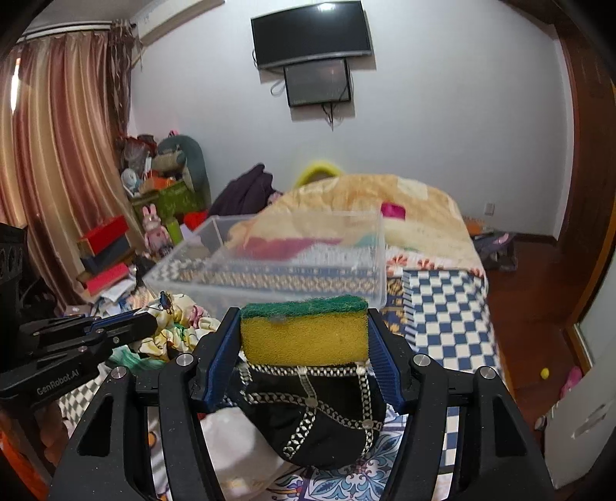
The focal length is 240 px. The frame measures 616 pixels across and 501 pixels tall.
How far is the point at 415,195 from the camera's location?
0.736 m

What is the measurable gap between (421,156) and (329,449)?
1624mm

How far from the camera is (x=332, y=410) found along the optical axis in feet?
0.435

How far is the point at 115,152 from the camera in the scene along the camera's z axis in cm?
143.2

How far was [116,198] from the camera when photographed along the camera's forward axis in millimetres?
1370

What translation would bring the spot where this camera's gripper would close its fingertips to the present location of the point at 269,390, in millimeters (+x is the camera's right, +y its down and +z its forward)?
(-22, 52, 8)

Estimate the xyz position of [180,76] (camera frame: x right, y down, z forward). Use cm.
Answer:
(-95.9, -143.0, 131.4)

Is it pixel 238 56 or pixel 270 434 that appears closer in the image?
pixel 270 434

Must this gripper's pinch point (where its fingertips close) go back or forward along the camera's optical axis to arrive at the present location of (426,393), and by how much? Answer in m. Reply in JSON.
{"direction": "back", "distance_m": 0.075}

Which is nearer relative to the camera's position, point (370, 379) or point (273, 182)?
point (370, 379)

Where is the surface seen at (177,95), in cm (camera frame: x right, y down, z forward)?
(-100.0, -129.3, 141.1)

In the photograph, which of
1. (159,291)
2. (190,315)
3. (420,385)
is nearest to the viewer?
(420,385)

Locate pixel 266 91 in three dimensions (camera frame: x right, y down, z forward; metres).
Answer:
(-0.231, -1.103, 1.315)

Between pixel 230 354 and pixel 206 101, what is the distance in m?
1.912

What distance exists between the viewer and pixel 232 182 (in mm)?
1069

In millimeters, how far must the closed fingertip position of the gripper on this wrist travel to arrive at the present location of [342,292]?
160

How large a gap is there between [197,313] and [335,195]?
2.284ft

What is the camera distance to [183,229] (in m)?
1.173

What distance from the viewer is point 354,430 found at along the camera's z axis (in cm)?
12.5

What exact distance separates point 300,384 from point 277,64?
163.3 cm

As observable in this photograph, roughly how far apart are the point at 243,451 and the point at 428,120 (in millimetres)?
1674

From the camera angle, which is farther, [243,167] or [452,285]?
[243,167]

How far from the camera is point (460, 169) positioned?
50.13 inches

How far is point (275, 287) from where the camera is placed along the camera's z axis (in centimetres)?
31.0

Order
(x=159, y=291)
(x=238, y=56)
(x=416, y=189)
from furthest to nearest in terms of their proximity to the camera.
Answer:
1. (x=238, y=56)
2. (x=416, y=189)
3. (x=159, y=291)

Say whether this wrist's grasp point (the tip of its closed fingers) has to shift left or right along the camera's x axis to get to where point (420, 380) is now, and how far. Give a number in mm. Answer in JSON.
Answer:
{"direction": "right", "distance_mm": 38}

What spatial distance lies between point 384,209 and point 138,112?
2.285m
